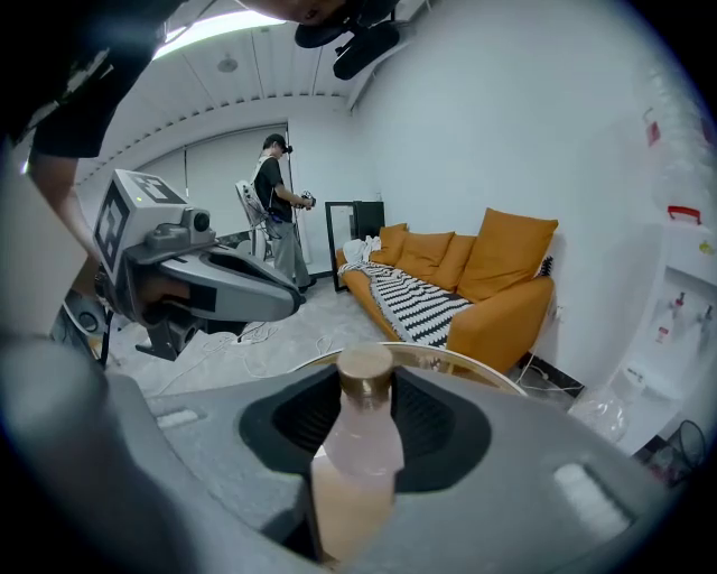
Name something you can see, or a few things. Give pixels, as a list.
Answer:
- container (356,450)

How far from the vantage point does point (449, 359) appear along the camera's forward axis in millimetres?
408

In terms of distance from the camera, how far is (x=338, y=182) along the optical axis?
257.7cm

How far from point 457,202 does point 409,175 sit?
0.698 meters

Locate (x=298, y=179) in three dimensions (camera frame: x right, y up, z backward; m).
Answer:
(-0.985, 1.669, -2.411)

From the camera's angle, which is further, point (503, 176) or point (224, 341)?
point (224, 341)

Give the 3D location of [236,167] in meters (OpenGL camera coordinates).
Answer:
(-2.079, 1.958, -2.165)

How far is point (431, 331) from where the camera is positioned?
647mm

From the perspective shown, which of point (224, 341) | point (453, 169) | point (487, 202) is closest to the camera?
point (487, 202)

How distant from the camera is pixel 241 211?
2436 mm

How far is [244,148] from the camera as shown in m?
2.093

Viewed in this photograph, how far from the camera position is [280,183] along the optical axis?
1338mm

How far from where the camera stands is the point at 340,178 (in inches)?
100.99

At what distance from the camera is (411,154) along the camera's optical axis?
1388mm

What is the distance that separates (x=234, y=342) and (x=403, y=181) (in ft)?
7.671

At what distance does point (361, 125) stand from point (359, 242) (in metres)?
2.113

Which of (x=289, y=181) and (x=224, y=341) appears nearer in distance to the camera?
(x=224, y=341)

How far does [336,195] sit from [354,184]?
0.371 m
